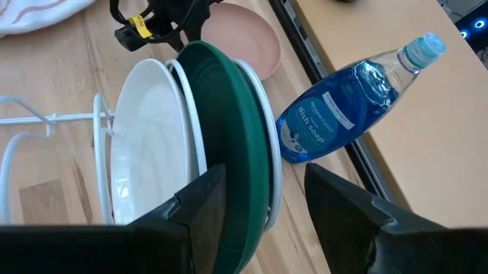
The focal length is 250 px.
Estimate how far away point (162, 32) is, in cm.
34.8
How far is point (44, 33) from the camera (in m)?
0.393
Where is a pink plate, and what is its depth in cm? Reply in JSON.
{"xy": [238, 31], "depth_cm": 52.7}
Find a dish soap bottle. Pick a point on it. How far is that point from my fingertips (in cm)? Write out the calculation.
Where the fingertips would meet: at (268, 178), depth ≈ 10.9 cm
Dish soap bottle: at (349, 100), depth ≈ 30.6 cm
Forward = object depth − fingertip depth = 30.6 − 10.9 = 19.7 cm
Right of the fingertips ≈ 12.0 cm
Down from the fingertips ≈ -6.3 cm
Straight-line distance = √(forward² + right² + down²) = √(19.7² + 12.0² + (-6.3)²) = 23.9 cm
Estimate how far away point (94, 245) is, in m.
0.034
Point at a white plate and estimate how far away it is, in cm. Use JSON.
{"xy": [258, 90], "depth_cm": 19.3}
